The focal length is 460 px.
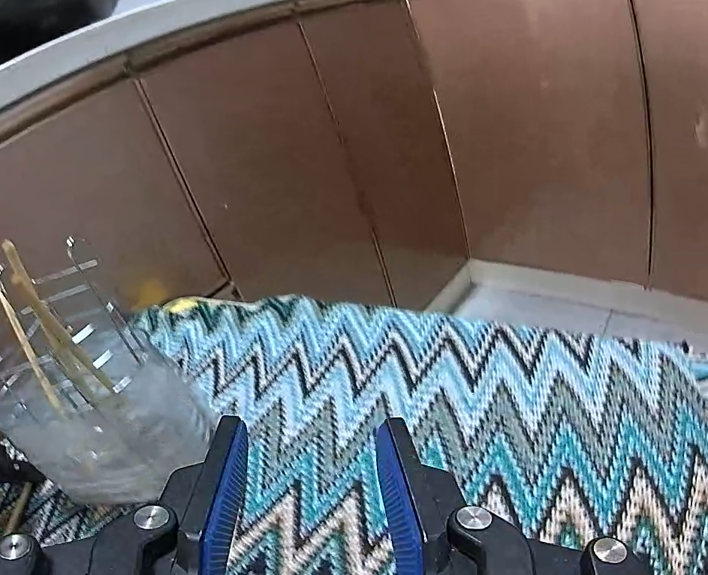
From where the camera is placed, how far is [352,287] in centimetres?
80.8

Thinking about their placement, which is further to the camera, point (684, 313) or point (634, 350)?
point (684, 313)

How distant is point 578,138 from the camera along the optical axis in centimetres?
76.3

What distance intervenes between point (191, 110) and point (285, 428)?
1.389 ft

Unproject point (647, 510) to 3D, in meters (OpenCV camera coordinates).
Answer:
(0.147, 0.105, 0.173)

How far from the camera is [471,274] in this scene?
1130mm

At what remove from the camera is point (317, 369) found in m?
0.34

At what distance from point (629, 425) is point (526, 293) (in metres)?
0.88

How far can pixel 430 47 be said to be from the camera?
0.84 m

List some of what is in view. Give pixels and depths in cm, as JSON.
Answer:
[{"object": "blue zigzag rug", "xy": [452, 416], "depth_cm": 26.9}]

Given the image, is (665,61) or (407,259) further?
(407,259)

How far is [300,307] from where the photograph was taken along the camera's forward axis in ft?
1.34

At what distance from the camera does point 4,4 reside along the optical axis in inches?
17.55

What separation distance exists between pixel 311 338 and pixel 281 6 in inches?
20.60

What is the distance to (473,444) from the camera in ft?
0.81

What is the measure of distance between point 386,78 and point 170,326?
606 millimetres

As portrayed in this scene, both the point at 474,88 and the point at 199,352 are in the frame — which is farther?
the point at 474,88

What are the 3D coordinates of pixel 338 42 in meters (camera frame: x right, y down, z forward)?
(-0.018, -0.409, 0.695)
